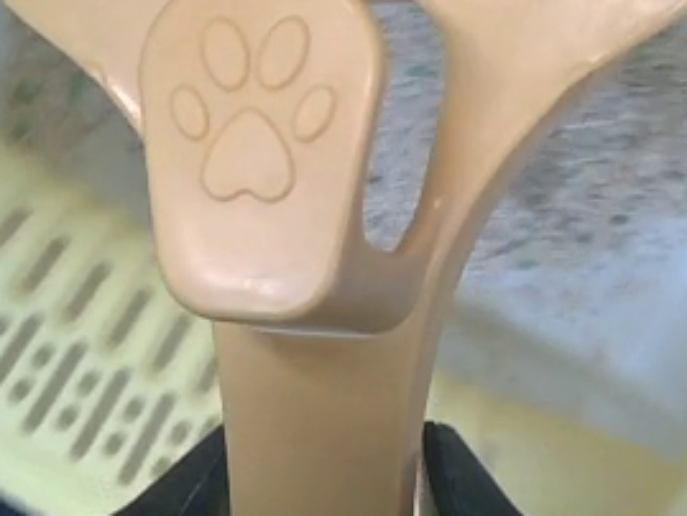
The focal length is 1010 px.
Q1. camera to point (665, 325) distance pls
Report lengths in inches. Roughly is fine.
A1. I'd say 13 in.

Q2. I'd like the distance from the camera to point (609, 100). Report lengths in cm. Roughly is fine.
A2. Its depth is about 31 cm.

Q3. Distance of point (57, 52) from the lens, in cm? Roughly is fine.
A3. Its depth is about 32 cm.

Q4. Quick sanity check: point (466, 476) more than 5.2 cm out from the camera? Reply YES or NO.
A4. YES

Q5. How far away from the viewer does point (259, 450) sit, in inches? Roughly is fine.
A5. The camera is 4 in from point (259, 450).

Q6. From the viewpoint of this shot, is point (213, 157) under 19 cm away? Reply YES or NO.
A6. YES

